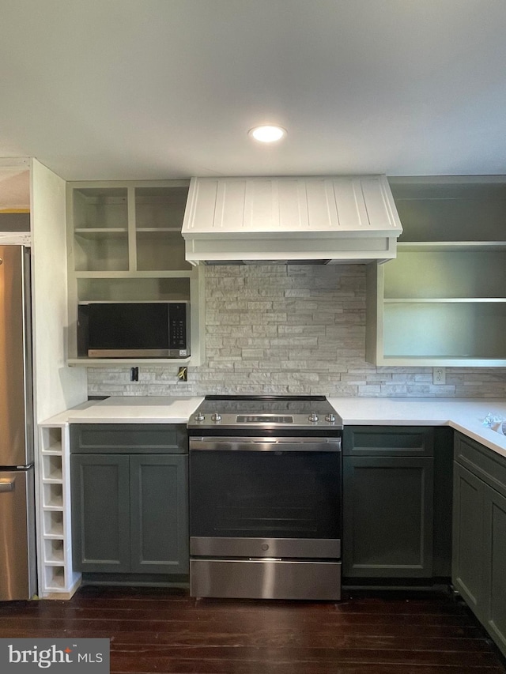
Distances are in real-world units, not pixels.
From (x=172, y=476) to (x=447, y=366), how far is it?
167 cm

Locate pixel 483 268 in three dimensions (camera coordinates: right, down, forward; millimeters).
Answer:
(1492, -445, 2662)

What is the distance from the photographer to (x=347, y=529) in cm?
214

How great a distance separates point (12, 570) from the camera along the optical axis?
2105 millimetres

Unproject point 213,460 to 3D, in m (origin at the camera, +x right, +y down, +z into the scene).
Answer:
(-0.21, 0.65, 2.15)

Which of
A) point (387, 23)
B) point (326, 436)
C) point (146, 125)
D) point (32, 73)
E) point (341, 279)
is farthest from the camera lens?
point (341, 279)

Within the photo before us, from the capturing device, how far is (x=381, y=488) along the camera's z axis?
7.02ft

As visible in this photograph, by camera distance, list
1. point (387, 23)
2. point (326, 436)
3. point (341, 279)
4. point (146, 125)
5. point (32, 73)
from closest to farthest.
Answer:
point (387, 23), point (32, 73), point (146, 125), point (326, 436), point (341, 279)

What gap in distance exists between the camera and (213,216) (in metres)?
2.21

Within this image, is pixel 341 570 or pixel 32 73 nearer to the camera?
pixel 32 73

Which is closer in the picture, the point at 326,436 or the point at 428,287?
the point at 326,436

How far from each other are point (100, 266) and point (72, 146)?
87 cm

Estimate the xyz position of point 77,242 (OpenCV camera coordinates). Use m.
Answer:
(-1.08, -0.58, 2.52)

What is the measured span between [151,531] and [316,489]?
91 centimetres

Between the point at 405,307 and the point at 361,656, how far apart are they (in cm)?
191

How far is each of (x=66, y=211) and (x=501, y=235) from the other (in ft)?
8.99

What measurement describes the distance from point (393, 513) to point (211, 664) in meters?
1.09

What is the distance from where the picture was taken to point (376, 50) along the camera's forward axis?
128 centimetres

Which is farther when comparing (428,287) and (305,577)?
(428,287)

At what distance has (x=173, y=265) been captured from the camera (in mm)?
2676

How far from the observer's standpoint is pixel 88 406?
8.19 feet

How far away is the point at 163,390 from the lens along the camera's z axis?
9.05 feet

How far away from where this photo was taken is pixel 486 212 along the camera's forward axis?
268cm
